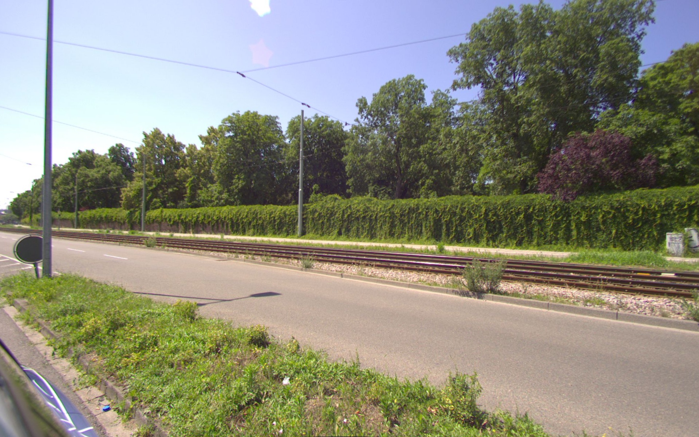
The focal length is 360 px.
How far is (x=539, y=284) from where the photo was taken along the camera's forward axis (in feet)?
30.8

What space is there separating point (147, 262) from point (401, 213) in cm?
1531

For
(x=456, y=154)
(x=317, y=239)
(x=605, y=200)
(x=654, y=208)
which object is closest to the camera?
(x=654, y=208)

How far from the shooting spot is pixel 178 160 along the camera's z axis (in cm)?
5834

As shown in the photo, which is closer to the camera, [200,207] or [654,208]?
[654,208]

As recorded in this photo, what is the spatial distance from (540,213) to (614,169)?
383 centimetres

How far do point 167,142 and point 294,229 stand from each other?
117 ft

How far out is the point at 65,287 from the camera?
6779 millimetres

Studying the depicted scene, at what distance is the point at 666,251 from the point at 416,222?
1214cm

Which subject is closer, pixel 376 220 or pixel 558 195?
pixel 558 195

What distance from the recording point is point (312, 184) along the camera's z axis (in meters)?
41.3

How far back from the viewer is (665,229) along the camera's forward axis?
15.9 metres

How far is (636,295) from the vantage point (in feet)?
25.9

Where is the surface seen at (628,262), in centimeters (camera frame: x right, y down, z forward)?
(1010, 155, 1288)

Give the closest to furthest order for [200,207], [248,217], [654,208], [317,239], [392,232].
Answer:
[654,208] → [392,232] → [317,239] → [248,217] → [200,207]

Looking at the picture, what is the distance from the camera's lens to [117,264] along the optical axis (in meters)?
13.4

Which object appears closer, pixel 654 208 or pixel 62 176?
pixel 654 208

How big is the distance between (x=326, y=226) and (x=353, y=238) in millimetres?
2883

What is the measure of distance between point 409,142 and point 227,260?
21.4 m

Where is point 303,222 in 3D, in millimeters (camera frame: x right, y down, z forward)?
(-3416, 419, 30191)

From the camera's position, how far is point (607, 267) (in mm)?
12276

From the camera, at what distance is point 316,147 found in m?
42.2

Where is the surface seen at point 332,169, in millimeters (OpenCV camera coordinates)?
(-1319, -5222, 40912)
